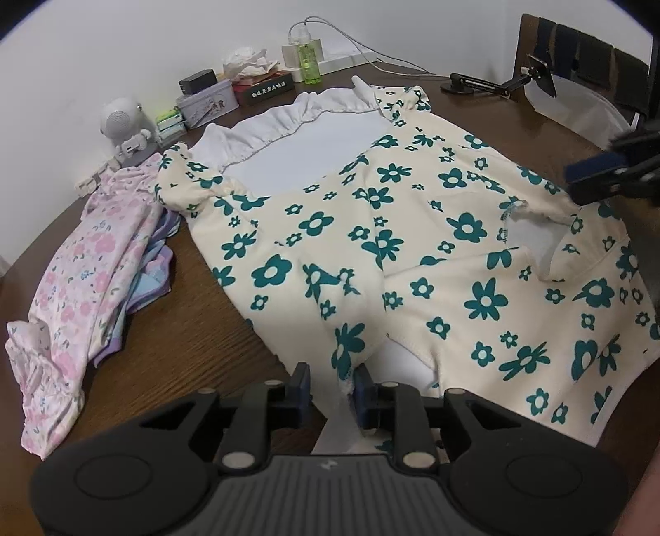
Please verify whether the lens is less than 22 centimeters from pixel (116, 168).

nope

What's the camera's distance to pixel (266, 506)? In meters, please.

0.045 meters

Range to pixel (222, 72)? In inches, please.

17.3 inches

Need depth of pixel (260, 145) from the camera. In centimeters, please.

34.1 centimeters

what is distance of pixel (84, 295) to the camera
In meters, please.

0.195 meters

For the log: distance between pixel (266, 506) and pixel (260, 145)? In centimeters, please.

38.1 centimeters

